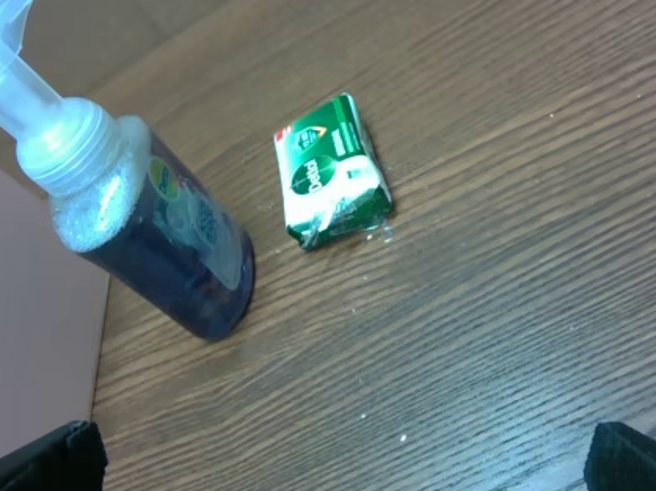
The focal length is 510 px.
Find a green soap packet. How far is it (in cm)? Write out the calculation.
Position in the image: (336, 196)
Edges: (283, 189), (374, 154)
Size in pixels = sqrt((374 - 283)^2 + (189 - 154)^2) = 97 px
Physical size ≈ 5.4 cm
Distance = focal length * physical size / size in pixels = 510 * 5.4 / 97 = 28.4 cm
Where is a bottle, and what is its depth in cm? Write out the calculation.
Position in the image: (142, 221)
Edges: (52, 218), (150, 134)
Size in pixels = sqrt((150 - 52)^2 + (218 - 134)^2) = 129 px
Physical size ≈ 5.7 cm
Distance = focal length * physical size / size in pixels = 510 * 5.7 / 129 = 22.5 cm
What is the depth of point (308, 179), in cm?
28.0
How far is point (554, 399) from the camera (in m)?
0.193
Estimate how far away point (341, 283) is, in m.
0.267
